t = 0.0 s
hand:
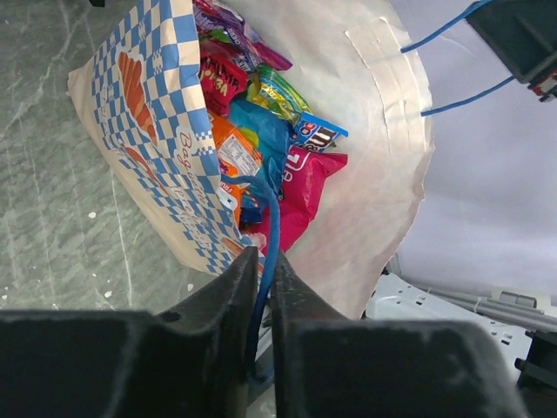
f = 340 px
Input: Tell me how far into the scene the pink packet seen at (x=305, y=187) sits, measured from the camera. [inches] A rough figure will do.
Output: 16 inches
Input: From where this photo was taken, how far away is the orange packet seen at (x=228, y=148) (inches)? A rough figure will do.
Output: 14 inches
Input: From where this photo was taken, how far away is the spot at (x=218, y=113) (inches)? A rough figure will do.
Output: 15 inches
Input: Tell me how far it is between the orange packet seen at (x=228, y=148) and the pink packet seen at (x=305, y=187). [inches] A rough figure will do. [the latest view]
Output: 4 inches
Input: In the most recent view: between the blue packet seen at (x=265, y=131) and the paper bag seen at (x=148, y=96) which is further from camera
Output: The blue packet
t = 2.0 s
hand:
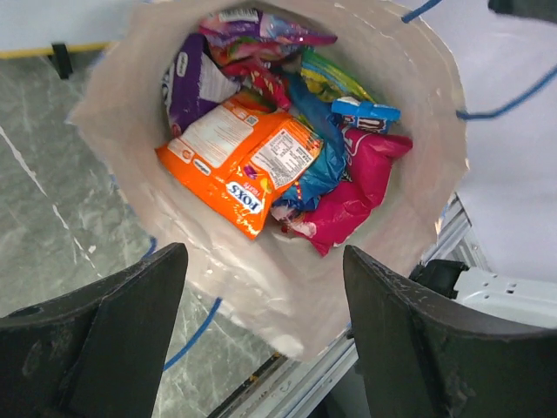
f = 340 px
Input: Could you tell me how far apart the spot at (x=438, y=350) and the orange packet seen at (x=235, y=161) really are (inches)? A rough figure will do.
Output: 12 inches
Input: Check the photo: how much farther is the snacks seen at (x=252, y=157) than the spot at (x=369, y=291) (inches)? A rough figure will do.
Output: 10 inches
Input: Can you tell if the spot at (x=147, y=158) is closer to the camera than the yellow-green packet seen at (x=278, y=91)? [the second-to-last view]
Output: Yes
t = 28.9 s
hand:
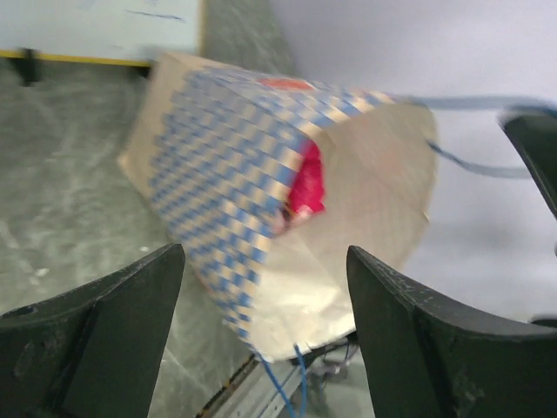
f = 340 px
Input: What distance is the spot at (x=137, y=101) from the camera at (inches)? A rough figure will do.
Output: 18 inches
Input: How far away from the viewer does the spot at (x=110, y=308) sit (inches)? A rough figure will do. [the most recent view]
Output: 3 inches
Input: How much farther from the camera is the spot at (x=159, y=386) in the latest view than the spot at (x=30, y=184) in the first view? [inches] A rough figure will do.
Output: 3 inches
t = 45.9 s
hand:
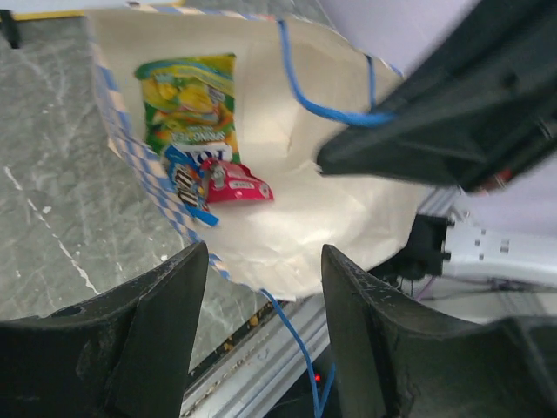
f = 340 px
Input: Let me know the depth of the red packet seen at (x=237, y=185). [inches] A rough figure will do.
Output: 17 inches
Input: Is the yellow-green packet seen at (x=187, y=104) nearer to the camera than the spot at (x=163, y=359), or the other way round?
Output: The spot at (x=163, y=359)
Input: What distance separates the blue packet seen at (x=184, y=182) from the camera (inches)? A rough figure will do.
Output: 16 inches
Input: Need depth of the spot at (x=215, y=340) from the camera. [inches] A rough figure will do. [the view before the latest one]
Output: 19 inches
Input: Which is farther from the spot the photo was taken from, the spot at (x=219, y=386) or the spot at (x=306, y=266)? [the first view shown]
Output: The spot at (x=306, y=266)
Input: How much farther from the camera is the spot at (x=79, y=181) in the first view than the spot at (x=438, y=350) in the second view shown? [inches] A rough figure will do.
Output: 12 inches
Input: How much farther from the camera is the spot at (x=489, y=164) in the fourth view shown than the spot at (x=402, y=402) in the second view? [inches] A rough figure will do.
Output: 3 inches
